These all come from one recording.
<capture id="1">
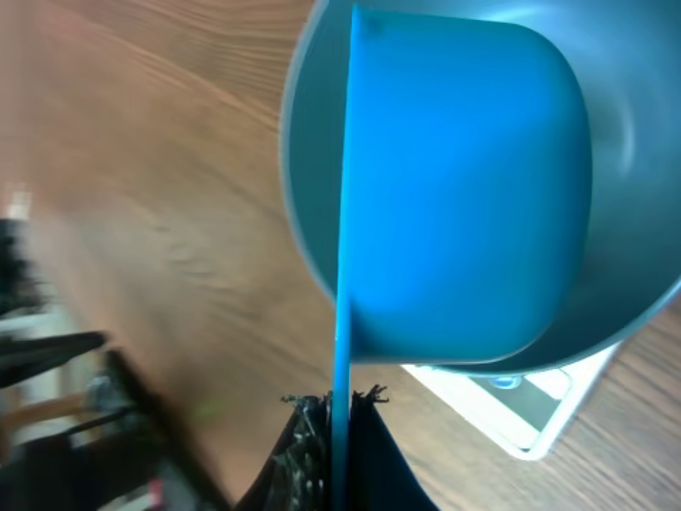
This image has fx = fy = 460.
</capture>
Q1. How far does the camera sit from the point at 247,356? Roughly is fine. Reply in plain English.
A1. The point at 247,356 has a depth from the camera of 41 cm.

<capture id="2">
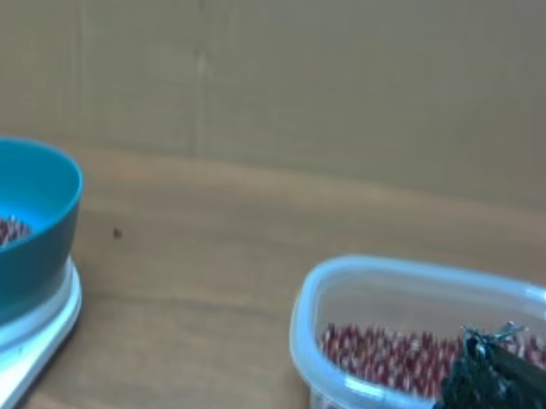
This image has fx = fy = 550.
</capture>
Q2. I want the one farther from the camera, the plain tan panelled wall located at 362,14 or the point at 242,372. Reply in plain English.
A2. Between the plain tan panelled wall located at 362,14 and the point at 242,372, the more distant from the lens is the plain tan panelled wall located at 362,14.

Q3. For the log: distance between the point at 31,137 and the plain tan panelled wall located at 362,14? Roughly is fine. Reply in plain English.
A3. The distance from the point at 31,137 to the plain tan panelled wall located at 362,14 is 42 cm.

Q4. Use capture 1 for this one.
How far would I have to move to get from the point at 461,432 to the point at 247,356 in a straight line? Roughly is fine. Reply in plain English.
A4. The real-world distance between the point at 461,432 and the point at 247,356 is approximately 21 cm.

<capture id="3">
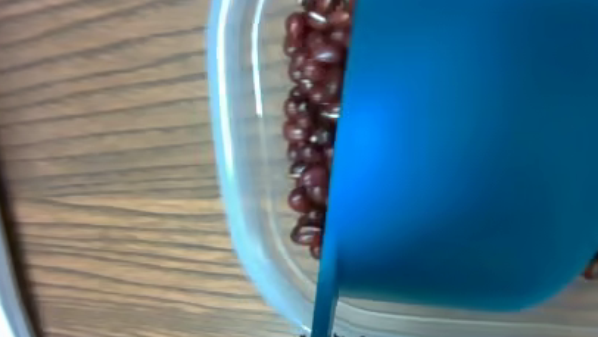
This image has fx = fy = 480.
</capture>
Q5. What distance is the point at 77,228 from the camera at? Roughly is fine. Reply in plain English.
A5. In this image, the depth of the point at 77,228 is roughly 22 cm.

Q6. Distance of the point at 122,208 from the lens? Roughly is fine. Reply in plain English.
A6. From the viewpoint of this photo, the point at 122,208 is 21 cm away.

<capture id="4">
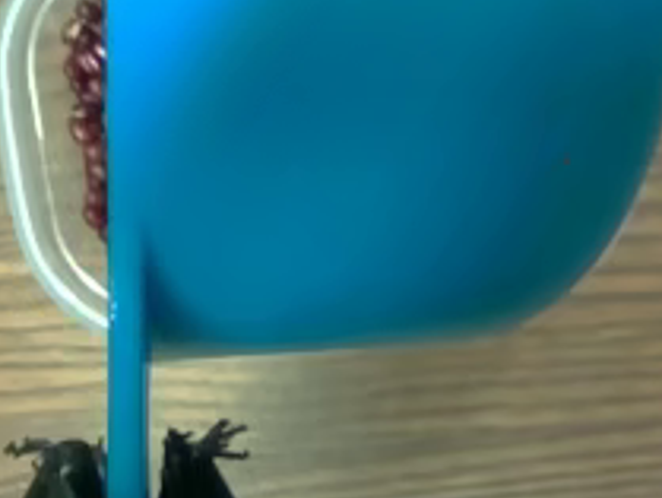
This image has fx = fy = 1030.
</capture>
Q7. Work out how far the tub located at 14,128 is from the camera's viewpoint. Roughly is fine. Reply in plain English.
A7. The distance between the camera and the tub located at 14,128 comes out to 26 cm.

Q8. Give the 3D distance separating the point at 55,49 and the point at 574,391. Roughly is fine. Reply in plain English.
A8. The distance separating the point at 55,49 and the point at 574,391 is roughly 19 cm.

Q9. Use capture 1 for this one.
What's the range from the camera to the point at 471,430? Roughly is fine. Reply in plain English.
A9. The distance between the camera and the point at 471,430 comes out to 27 cm.

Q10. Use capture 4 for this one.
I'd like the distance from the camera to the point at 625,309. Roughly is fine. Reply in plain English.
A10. The camera depth at the point at 625,309 is 33 cm.

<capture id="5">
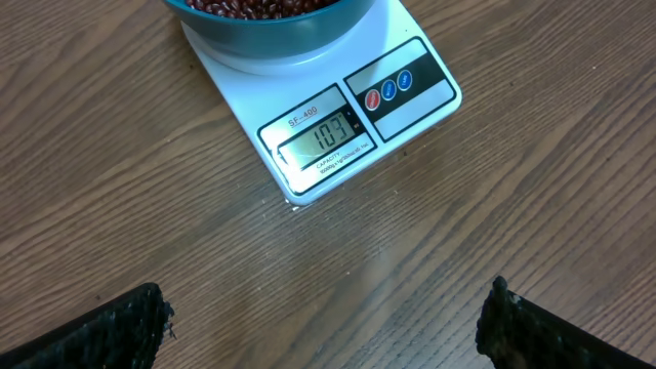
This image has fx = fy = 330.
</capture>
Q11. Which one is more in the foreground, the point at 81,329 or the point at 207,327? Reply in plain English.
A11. In the comparison between the point at 81,329 and the point at 207,327, the closer to the camera is the point at 81,329.

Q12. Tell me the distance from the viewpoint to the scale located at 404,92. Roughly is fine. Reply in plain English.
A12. Looking through the camera, the scale located at 404,92 is about 24 cm away.

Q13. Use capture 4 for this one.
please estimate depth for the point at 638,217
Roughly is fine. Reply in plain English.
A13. The camera is separated from the point at 638,217 by 33 cm.

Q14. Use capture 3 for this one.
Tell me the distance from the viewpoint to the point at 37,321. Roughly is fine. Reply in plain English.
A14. The point at 37,321 has a depth from the camera of 25 cm.

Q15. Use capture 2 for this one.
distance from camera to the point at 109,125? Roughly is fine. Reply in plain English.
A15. From the lens, the point at 109,125 is about 65 cm away.

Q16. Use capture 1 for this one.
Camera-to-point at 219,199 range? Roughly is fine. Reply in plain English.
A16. The point at 219,199 is at a depth of 42 cm.

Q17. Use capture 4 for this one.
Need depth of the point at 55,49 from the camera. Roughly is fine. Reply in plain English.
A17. The depth of the point at 55,49 is 27 cm.

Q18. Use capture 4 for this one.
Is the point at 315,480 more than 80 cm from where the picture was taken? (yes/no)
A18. no

